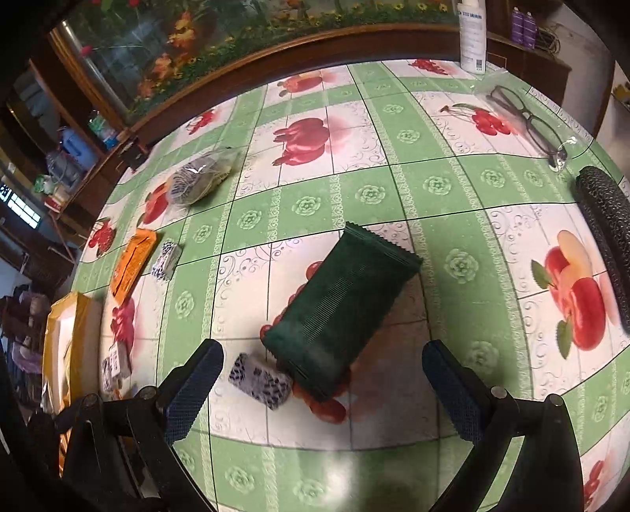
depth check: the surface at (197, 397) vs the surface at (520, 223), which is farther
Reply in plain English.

Ranking the surface at (197, 397) and the surface at (520, 223) by depth, the farther comes out as the surface at (520, 223).

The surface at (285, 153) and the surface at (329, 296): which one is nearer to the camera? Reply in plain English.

Comparing the surface at (285, 153) and the surface at (329, 296), the smaller distance from the camera belongs to the surface at (329, 296).

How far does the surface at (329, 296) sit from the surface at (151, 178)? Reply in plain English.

A string stretched from the surface at (151, 178) to the surface at (329, 296) would measure 370 mm.

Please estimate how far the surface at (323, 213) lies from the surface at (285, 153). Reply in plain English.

Measured point to point, the surface at (323, 213) and the surface at (285, 153) are 96 mm apart.

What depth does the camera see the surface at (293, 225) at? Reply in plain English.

Looking through the camera, the surface at (293, 225) is about 173 mm away.

